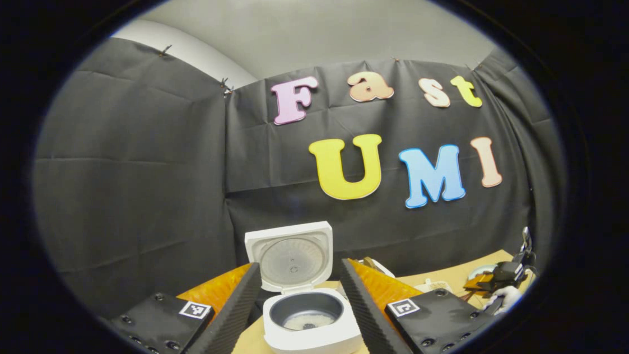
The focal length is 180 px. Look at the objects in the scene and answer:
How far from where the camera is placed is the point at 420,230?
748mm

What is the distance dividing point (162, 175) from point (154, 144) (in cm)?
16.1

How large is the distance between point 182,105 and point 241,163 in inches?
20.96

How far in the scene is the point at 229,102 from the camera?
1.052m

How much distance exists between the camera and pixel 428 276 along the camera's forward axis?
0.595 meters

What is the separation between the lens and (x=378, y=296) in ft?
0.267

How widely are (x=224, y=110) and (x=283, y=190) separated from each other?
776 mm

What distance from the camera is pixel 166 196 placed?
1.884 feet

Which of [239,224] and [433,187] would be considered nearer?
[433,187]

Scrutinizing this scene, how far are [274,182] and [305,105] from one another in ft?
1.724

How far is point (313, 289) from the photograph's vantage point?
0.499m

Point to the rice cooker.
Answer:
[312, 331]

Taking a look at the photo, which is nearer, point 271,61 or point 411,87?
point 411,87

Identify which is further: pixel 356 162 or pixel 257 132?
pixel 257 132

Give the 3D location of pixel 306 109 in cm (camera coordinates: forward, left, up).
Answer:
(94.0, 3.7, 43.0)

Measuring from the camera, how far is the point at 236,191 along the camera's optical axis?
0.961 m

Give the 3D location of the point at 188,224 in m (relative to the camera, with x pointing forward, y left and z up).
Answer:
(0.656, 0.583, -0.247)

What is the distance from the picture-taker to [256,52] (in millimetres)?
1857
